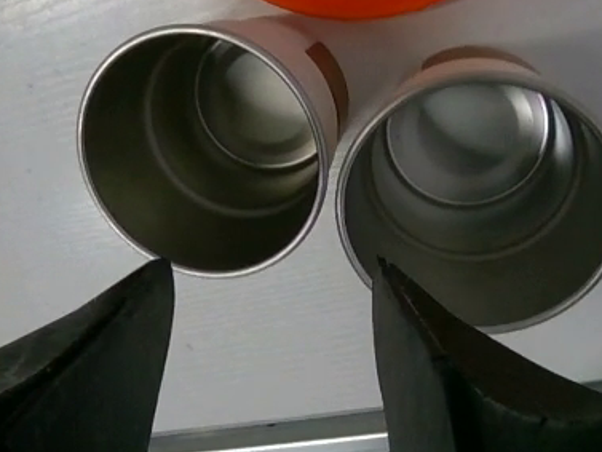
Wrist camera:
depth check: the spot at pixel column 484, row 50 vs the spot at pixel column 316, row 80, which is farther
Answer in a sentence.

Looking at the spot at pixel column 484, row 50 and the spot at pixel column 316, row 80, the one further back is the spot at pixel column 484, row 50.

I want to know how far the spot at pixel column 439, row 122 is from the spot at pixel column 599, row 404. Answer in cm. Answer in a sentence.

The estimated distance from the spot at pixel column 599, row 404 to the spot at pixel column 439, row 122 is 18.9 cm.

Give the depth of the spot at pixel column 599, row 404 relative to the camera. Answer in cm. Answer in a sentence.

The spot at pixel column 599, row 404 appears at a camera distance of 6.9 cm.

distance camera the spot at pixel column 572, row 37
Answer in cm. Answer in a sentence.

Relative to the camera, the spot at pixel column 572, row 37 sits at a depth of 22.5 cm.

